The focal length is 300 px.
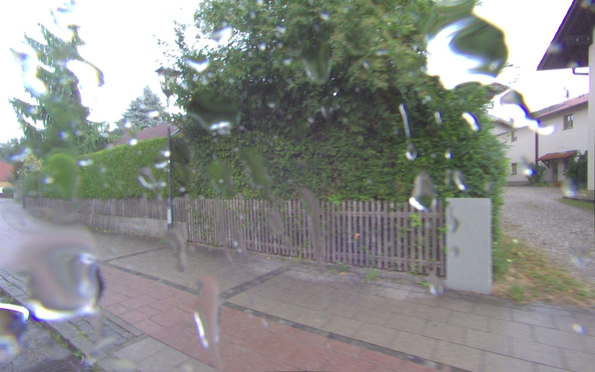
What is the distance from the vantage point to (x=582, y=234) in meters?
6.85

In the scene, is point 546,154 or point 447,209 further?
point 546,154

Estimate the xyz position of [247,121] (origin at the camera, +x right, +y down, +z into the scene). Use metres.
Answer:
(-0.97, -1.29, 5.88)

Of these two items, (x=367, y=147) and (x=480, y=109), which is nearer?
(x=480, y=109)

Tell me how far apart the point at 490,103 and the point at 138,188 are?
8488mm

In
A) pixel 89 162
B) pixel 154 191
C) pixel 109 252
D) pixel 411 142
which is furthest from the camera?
pixel 89 162

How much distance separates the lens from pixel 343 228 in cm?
493

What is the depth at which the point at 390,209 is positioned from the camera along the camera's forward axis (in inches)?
177

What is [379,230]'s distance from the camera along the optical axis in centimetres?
455

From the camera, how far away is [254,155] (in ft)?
19.8

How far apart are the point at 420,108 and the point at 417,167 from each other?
878 millimetres

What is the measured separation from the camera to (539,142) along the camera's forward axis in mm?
32293

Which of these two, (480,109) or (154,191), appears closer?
(480,109)

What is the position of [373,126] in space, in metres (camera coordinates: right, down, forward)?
(1.42, -1.17, 5.67)

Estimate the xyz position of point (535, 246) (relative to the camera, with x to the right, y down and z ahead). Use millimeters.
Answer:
(4579, 1014, 5866)

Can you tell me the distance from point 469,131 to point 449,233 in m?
1.30

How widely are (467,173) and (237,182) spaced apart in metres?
4.16

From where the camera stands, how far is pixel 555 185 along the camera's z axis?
26.3 meters

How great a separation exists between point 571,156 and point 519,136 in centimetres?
840

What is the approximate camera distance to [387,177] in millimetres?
4542

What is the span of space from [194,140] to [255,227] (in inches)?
103

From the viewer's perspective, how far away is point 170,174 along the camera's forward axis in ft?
24.4

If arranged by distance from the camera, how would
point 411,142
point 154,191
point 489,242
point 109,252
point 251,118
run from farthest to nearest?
point 154,191 → point 109,252 → point 251,118 → point 411,142 → point 489,242
